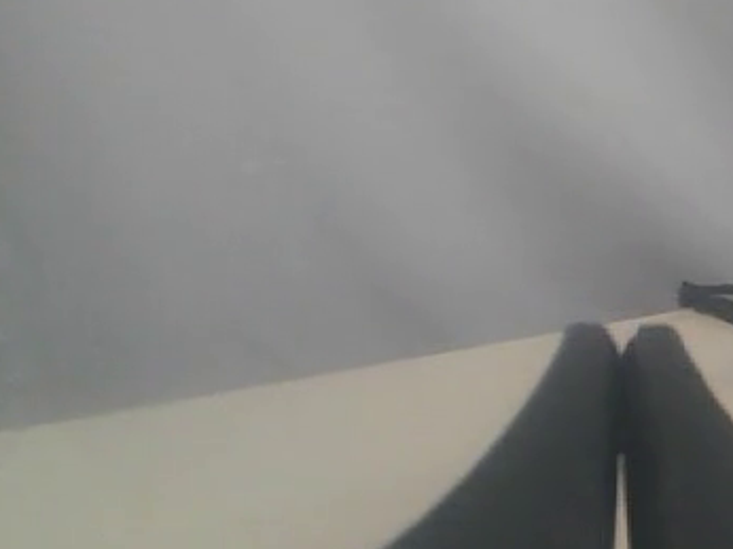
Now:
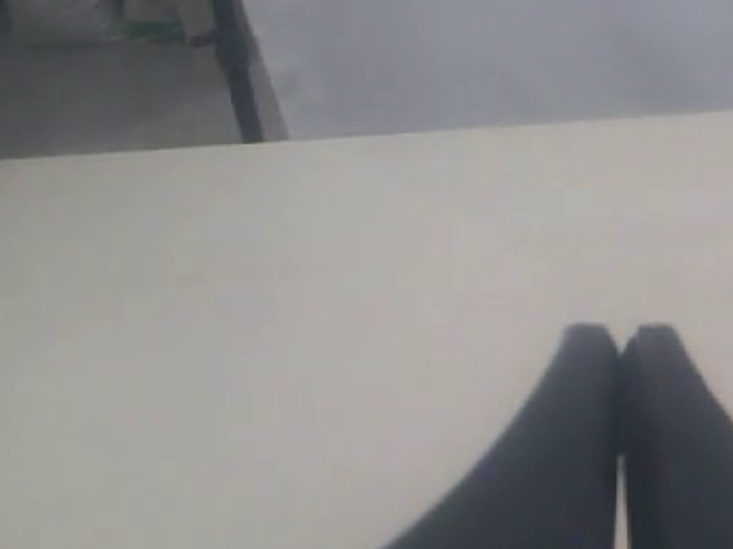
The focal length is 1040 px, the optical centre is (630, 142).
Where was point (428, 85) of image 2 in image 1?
[154, 351]
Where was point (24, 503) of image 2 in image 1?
out of view
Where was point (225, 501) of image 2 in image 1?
out of view
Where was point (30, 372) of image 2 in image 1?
out of view
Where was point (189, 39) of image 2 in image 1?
out of view
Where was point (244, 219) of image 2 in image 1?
out of view
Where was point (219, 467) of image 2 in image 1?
out of view
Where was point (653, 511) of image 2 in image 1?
on the gripper
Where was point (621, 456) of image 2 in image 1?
on the gripper
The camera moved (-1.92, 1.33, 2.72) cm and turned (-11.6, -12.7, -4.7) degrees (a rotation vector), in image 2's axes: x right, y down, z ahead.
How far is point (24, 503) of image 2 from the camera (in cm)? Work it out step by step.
Same point in image 1: out of view, so can't triangulate
Depth ≈ 41.5 cm
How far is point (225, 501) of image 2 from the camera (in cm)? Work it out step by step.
Same point in image 1: out of view, so can't triangulate
Depth ≈ 41.0 cm
